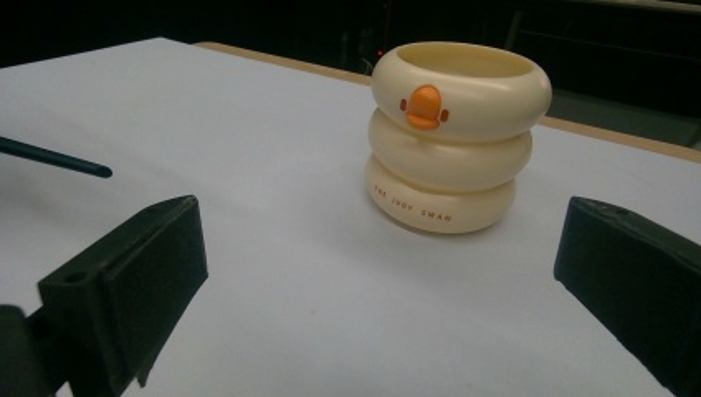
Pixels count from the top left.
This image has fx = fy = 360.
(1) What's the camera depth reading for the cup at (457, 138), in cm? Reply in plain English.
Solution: Its depth is about 18.7 centimetres.
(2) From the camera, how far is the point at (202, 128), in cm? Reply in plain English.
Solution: 34.4 centimetres or so.
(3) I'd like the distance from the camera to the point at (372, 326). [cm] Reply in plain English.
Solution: About 17.5 centimetres from the camera.
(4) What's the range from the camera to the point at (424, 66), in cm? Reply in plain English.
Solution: Maybe 24.1 centimetres.
